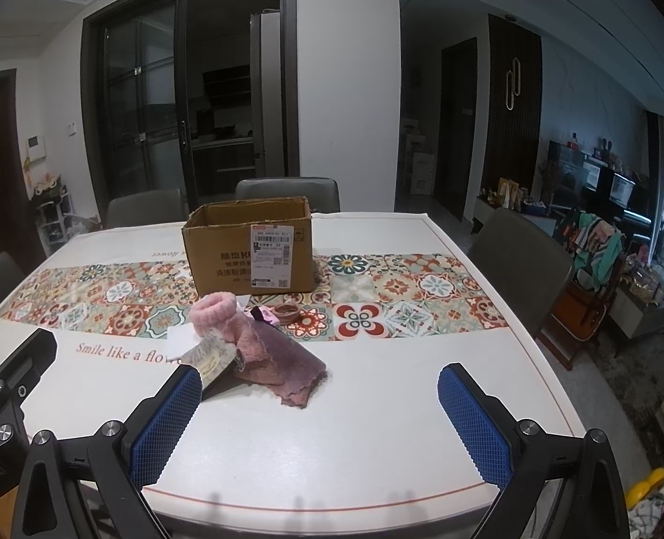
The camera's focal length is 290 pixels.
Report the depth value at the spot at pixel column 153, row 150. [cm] 162cm
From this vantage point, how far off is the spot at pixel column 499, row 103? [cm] 207cm
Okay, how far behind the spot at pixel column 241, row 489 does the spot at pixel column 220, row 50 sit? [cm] 248cm
